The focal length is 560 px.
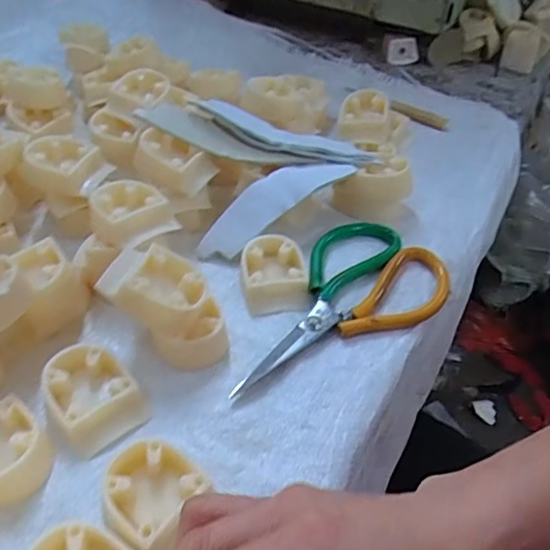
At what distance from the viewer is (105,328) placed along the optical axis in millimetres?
379

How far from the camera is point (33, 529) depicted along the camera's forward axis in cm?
28.4

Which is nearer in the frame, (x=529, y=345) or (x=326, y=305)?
(x=326, y=305)

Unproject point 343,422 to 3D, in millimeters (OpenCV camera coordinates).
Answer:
(41, 87, 333)

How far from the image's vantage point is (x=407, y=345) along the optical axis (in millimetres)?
381

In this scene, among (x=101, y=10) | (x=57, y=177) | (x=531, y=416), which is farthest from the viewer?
(x=531, y=416)

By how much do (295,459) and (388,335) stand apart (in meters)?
0.114

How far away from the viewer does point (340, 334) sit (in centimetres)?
37.9

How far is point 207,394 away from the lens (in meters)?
0.344

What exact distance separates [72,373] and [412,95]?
20.08 inches

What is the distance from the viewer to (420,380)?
0.410 metres

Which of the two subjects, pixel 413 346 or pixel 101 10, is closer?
pixel 413 346

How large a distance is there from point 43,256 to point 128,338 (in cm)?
7.8

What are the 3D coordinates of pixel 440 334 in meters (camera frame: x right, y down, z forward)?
(0.124, 0.044, 0.419)

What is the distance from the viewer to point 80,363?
334 mm

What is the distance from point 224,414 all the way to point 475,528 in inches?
6.19

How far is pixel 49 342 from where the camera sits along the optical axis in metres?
0.375

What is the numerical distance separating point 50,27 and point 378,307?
55.6 centimetres

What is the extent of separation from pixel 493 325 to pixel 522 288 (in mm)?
171

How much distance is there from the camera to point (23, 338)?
1.205 ft

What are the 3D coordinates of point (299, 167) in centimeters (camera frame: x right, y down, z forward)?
(2.0, -8.7, 45.3)

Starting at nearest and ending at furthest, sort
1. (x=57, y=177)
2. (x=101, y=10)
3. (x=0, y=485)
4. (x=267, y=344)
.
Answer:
(x=0, y=485)
(x=267, y=344)
(x=57, y=177)
(x=101, y=10)
